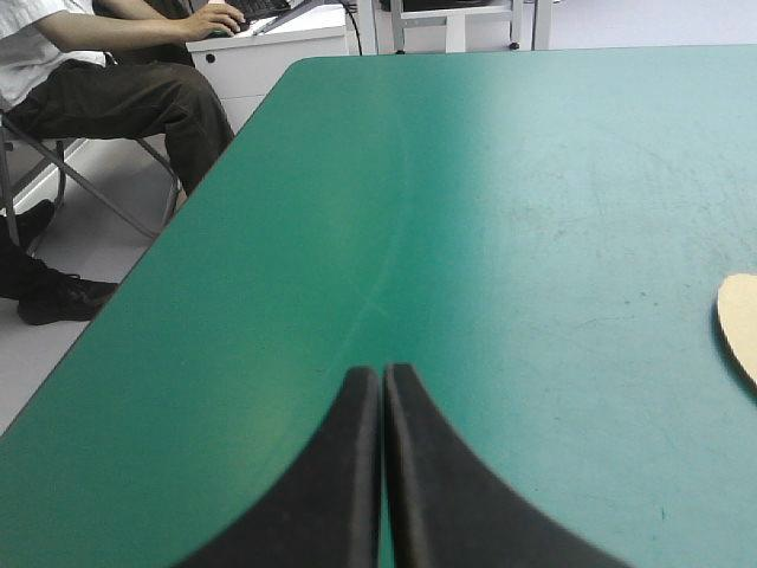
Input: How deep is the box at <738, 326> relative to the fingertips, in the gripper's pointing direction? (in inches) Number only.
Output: 8.1
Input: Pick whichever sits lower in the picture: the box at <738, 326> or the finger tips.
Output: the finger tips
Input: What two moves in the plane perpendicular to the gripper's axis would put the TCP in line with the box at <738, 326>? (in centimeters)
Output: 21.4 right, then 8.9 down
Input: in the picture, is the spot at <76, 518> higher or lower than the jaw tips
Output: lower
